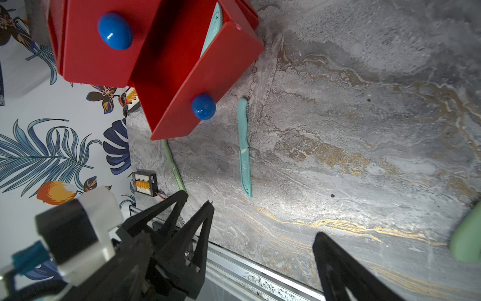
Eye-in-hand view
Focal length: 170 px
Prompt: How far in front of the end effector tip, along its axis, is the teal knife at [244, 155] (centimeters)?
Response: approx. 20.9 cm

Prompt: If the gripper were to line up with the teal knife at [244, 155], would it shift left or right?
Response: right

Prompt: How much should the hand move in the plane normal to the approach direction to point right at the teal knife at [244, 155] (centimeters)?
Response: 1.9 cm to the right, 6.2 cm down

